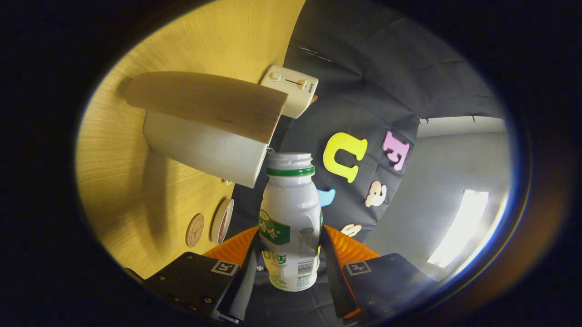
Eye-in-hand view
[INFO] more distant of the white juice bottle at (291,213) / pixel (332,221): pixel (332,221)
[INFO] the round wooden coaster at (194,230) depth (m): 0.237
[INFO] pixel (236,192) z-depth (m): 0.881
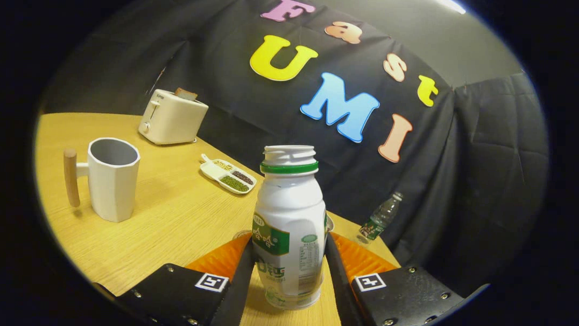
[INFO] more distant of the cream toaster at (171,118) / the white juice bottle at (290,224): cream toaster
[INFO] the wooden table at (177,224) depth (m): 0.239
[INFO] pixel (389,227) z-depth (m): 0.882
